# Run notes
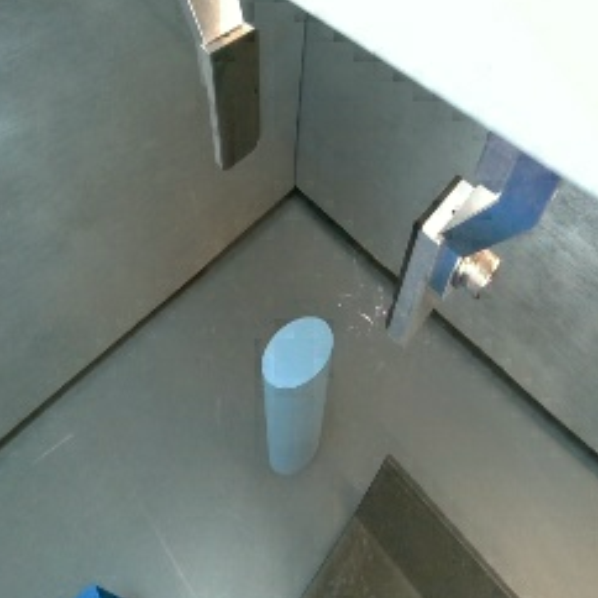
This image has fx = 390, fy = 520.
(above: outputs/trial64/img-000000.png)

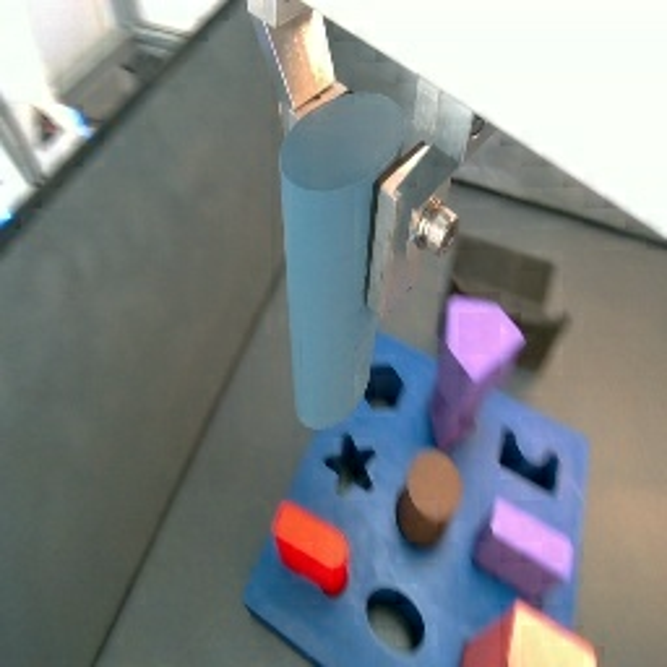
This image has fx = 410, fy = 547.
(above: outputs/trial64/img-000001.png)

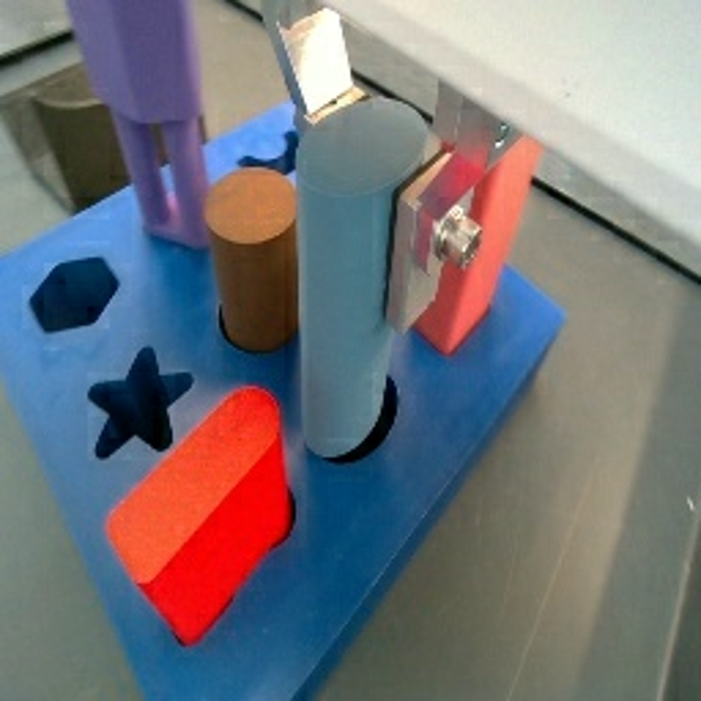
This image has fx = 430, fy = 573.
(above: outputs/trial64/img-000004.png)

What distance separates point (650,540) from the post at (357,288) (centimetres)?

20.5

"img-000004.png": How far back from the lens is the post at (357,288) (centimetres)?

12.7

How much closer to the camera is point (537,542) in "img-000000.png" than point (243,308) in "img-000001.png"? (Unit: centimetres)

22.2

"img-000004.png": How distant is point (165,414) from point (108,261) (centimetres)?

7.2

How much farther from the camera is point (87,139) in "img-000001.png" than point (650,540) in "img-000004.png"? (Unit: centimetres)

17.0

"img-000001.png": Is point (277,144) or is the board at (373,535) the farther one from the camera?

point (277,144)

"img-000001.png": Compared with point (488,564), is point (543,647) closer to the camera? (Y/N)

Y.

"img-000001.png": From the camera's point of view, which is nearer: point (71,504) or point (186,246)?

point (71,504)

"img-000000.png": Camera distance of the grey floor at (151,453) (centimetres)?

28.3

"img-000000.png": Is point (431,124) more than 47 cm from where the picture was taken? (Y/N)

N.

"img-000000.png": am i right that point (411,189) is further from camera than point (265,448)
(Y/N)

Y.

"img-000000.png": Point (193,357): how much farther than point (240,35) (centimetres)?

20.4

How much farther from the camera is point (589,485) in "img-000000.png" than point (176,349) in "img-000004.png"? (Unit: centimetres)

7.7

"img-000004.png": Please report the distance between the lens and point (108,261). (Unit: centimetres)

23.3

